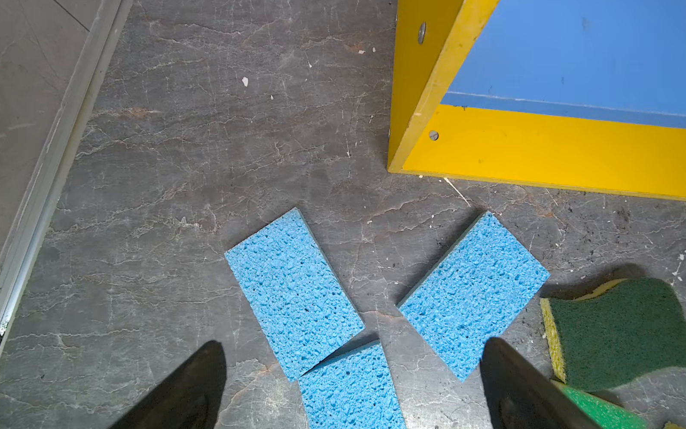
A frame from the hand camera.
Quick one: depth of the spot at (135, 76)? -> That's 312 millimetres.
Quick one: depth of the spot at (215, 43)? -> That's 315 millimetres.
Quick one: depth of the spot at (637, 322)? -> That's 241 millimetres.
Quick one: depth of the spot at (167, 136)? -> That's 301 millimetres.
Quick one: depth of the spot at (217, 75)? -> That's 310 millimetres.
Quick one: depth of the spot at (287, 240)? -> That's 267 millimetres.
